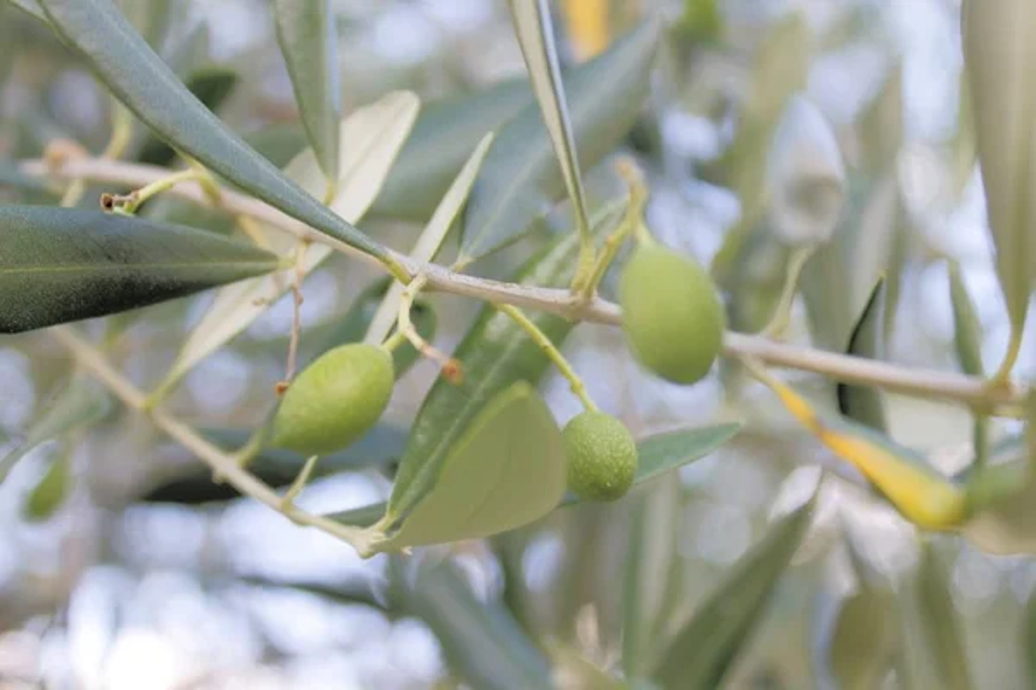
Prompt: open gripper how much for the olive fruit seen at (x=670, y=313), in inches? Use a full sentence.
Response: The estimated width of the olive fruit seen at (x=670, y=313) is 0.5 inches.

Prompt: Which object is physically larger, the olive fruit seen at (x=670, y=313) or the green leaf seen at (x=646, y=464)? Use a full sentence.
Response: If the green leaf seen at (x=646, y=464) and the olive fruit seen at (x=670, y=313) were placed side by side, the bigger would be the green leaf.

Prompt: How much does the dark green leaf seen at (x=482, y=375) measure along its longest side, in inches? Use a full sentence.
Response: At full length, the dark green leaf seen at (x=482, y=375) measures close to 2.1 inches.

